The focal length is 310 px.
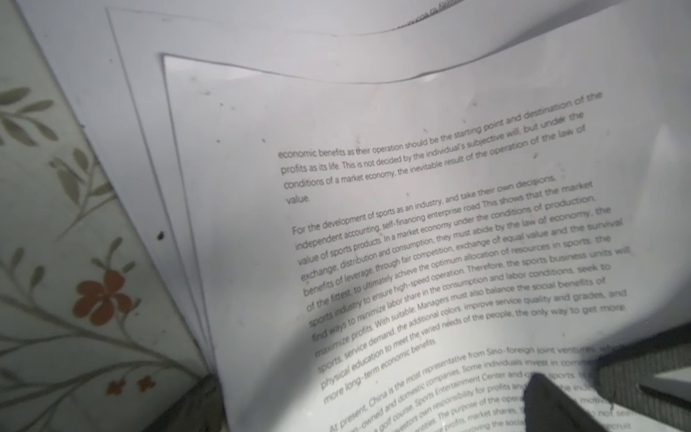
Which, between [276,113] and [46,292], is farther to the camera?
[276,113]

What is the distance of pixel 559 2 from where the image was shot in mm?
142

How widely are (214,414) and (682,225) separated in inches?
7.52

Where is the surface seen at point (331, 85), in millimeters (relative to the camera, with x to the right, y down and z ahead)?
(-5, -51, 131)

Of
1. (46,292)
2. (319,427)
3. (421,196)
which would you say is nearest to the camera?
(46,292)

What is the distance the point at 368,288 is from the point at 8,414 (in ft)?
0.341

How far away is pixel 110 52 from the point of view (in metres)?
0.098

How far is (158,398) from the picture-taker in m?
0.095

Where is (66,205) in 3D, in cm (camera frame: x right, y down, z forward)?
(-7.5, -0.3, 9.0)

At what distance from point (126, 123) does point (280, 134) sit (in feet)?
0.151

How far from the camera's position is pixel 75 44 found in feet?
0.310

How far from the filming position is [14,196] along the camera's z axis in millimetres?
85

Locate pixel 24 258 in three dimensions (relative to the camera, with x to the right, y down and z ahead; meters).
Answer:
(-0.080, 0.010, 0.085)

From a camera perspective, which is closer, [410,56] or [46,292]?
[46,292]

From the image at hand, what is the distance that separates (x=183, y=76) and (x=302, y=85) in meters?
0.041

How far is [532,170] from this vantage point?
0.440ft

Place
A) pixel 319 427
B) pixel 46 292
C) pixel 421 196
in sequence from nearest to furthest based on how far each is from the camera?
pixel 46 292 < pixel 319 427 < pixel 421 196

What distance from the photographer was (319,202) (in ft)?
0.407

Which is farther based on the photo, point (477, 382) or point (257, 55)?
point (477, 382)

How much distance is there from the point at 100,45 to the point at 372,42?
0.097m

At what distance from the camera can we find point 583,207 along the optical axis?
0.425 ft

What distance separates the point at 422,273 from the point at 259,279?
0.233ft

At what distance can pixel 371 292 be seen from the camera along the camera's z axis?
0.429 feet
